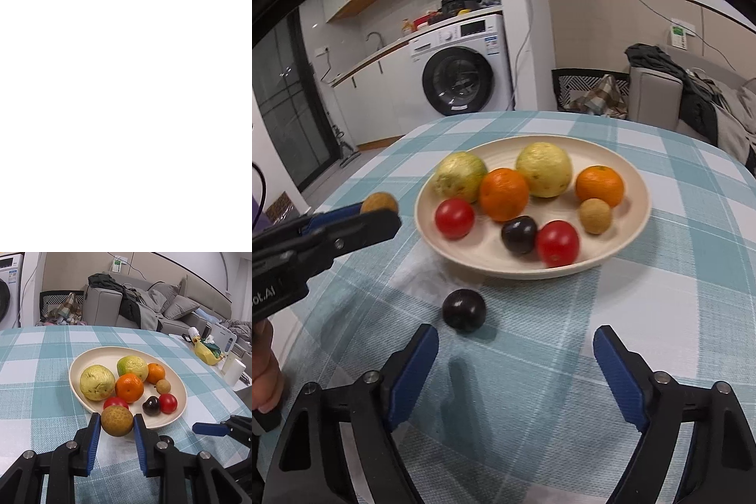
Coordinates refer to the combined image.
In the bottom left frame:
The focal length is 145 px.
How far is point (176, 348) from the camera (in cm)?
46.0
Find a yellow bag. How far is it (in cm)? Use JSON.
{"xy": [206, 353], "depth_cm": 62.8}
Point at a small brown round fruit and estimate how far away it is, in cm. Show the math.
Position in the image: (116, 420)
Endpoints: (116, 405), (116, 437)
Apparent size = 437 - 405 = 32 px
Actual size ≈ 2.6 cm
Distance from the camera = focal length × actual size / apparent size = 145 × 2.6 / 32 = 11.8 cm
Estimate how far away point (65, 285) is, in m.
1.314
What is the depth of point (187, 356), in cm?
42.7
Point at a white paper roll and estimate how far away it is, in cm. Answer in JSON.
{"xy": [233, 373], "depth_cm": 51.1}
